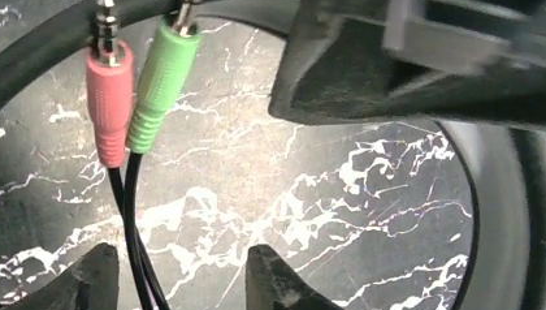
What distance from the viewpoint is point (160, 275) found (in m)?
0.34

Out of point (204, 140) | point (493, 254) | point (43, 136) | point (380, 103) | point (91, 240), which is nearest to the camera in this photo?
point (380, 103)

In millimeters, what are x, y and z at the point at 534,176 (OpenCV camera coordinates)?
(61, 5, 140)

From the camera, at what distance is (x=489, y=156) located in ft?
0.46

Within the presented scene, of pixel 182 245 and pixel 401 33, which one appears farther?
pixel 182 245

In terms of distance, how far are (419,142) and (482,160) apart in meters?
0.29

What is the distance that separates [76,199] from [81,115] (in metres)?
0.05

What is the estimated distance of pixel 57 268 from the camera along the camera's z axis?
12.20 inches

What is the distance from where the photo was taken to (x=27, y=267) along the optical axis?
302mm

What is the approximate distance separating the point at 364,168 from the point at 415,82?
11.61 inches

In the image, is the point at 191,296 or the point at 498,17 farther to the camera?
the point at 191,296

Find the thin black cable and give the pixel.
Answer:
[147,302]

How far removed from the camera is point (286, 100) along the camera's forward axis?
0.451ft

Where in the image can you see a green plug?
(154, 91)

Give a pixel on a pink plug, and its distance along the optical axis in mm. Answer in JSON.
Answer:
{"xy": [108, 104], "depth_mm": 113}

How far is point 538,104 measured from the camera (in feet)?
0.36

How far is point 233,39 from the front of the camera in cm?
34.3

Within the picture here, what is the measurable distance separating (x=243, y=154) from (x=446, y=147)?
16.7cm

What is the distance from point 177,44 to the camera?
10.8 cm

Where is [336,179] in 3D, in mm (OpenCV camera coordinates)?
(42, 17, 394)
